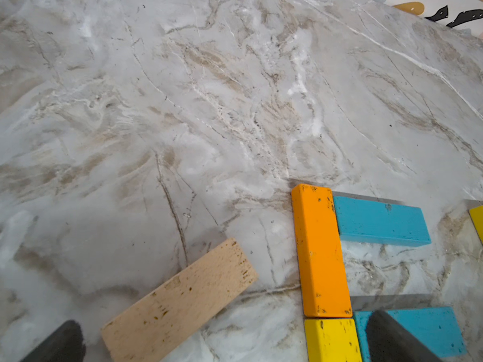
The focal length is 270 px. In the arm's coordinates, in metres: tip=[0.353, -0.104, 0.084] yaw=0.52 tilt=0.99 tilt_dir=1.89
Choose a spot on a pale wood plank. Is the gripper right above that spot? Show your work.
Pale wood plank: at (179, 310)
Where the gripper would land: (181, 332)
Offset right in the picture ≈ -0.001 m
Offset up in the picture ≈ 0.010 m
Picture right, in the arm's axes = (cos(yaw), sin(yaw)) = (cos(0.52), sin(0.52)) = (0.868, 0.497)
Picture up, in the arm's axes = (-sin(yaw), cos(yaw)) = (-0.497, 0.868)
Move = offset right · picture right + offset up · picture up = -0.001 · (0.868, 0.497) + 0.010 · (-0.497, 0.868) = (-0.006, 0.008) m
Goal = tip + move = (0.353, -0.104) + (-0.006, 0.008) = (0.347, -0.096) m
Length of the move = √((-0.006)² + 0.008²) = 0.010 m
Lined up (within 0.02 m)? 0.010 < 0.02, so yes
